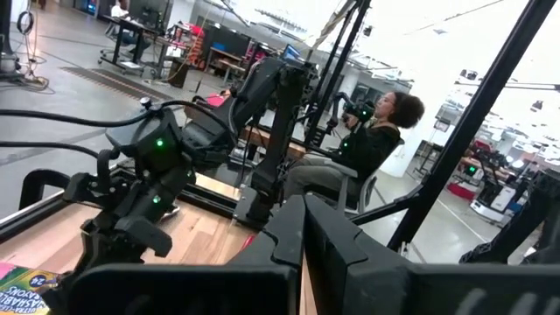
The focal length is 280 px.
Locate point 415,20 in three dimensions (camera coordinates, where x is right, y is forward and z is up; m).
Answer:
(2.085, 4.387, 2.174)

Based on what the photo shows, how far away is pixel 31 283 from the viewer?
15.05 inches

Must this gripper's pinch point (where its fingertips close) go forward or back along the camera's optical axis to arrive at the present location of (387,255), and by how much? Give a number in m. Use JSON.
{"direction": "back", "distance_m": 0.048}

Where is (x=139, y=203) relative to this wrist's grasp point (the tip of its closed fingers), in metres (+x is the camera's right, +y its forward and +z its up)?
(-0.177, 0.221, -0.032)

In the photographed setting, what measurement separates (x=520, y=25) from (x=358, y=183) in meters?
1.423

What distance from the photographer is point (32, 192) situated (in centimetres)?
53.3

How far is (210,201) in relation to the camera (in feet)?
2.392

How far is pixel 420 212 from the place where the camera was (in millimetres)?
683

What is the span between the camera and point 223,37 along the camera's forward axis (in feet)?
16.052

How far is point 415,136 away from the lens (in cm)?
474.4

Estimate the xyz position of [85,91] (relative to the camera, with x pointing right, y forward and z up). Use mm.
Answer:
(-2619, 3739, 909)

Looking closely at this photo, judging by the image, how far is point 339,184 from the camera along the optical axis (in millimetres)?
1837

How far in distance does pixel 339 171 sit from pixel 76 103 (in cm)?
321.3

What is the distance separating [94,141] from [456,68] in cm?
498.2

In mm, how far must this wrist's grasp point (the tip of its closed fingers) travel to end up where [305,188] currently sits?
1739

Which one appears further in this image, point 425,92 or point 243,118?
point 425,92

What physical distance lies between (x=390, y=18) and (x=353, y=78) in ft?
3.494

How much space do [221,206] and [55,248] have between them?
350 millimetres

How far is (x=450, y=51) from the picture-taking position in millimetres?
4363

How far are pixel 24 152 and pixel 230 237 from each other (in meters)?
2.350

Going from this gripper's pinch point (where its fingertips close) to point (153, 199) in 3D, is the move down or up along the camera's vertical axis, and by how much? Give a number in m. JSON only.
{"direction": "down", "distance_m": 0.028}

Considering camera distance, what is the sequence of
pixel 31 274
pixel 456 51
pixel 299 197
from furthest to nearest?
pixel 456 51 → pixel 31 274 → pixel 299 197

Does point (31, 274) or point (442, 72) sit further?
point (442, 72)

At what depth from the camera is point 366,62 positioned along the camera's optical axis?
4.807 m

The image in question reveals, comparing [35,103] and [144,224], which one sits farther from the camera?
[35,103]

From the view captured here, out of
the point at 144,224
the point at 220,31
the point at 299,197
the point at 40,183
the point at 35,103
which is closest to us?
the point at 299,197

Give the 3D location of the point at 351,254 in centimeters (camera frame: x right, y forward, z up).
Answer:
(1.5, 6.2, -2.1)
